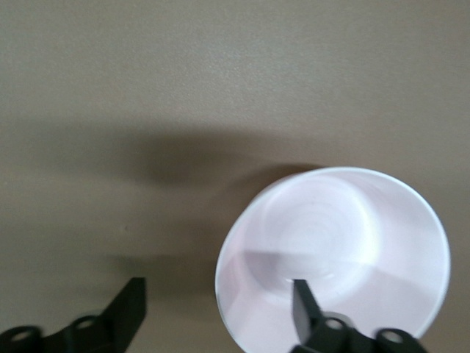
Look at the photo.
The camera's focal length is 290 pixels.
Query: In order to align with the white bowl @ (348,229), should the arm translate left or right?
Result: right
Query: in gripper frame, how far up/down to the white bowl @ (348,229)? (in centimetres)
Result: 2.7 centimetres up
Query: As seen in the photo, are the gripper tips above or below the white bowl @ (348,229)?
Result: below
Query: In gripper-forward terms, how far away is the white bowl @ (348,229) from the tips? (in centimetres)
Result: 2.4 centimetres
